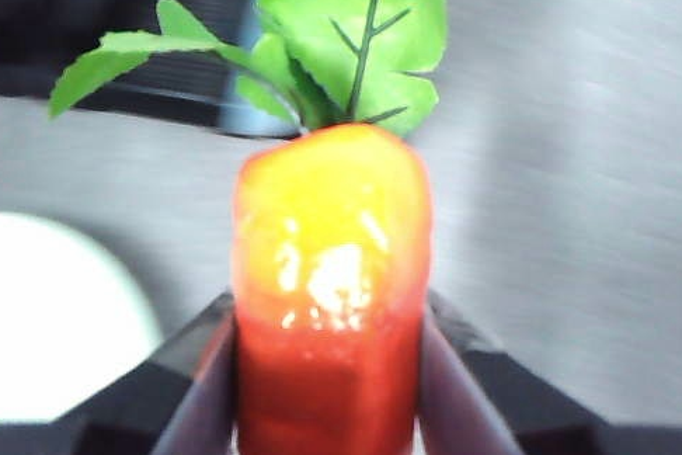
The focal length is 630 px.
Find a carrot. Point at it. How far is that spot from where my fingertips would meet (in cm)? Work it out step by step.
Where the fingertips would meet: pixel (327, 302), depth ≈ 13.4 cm
Carrot: pixel (331, 246), depth ≈ 9.9 cm
Forward = object depth - fingertip depth = 9.9 - 13.4 = -3.5 cm
Right of the fingertips ≈ 0.1 cm
Down from the fingertips ≈ -1.6 cm
Total distance = √(forward² + right² + down²) = √((-3.5)² + 0.1² + (-1.6)²) = 3.8 cm
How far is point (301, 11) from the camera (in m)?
0.126
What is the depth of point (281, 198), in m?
0.104
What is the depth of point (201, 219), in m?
0.300
